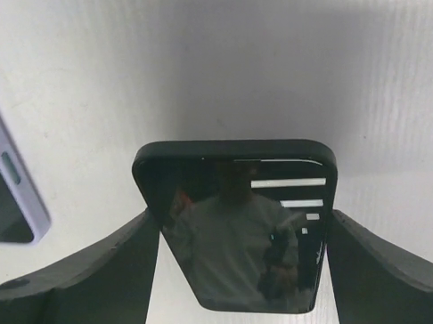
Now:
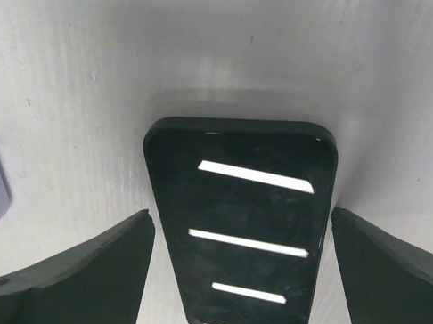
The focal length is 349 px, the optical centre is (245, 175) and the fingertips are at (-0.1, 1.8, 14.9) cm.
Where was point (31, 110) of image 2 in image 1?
[50, 142]
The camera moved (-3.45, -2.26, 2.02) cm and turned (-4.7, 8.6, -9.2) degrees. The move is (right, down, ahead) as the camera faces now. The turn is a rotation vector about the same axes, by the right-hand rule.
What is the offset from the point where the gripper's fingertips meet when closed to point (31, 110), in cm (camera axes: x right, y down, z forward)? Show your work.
In image 1: (50, 142)
Lens distortion: small
Corrected for the turn = (50, 142) rotated by (4.7, -8.6, 9.2) degrees = (-18, 69)
Disparity in x = -18 - 31 = -49 px
Pixels from centre = -18 - 245 = -263 px
Depth = (focal length * move right - pixels from centre * move ahead) / disparity = (349 * (-3.45) - (-263) * 2.02) / (-49) = (-1204.05 - (-531.26)) / (-49) = -672.79 / (-49) = 13.7 cm
Right of the camera = (x - centre x) * depth / focal length = (31 - 245) * 13.7 / 349 = -8.4 cm
Down from the camera = (y - centre y) * depth / focal length = (110 - 175) * 13.7 / 349 = -2.6 cm
From the fingertips = (right, down, depth) - fingertips = (-8.4, -2.6, 13.7) - (-0.1, 1.8, 14.9) = (-8.3, -4.4, -1.2) cm
Between the fingers? no
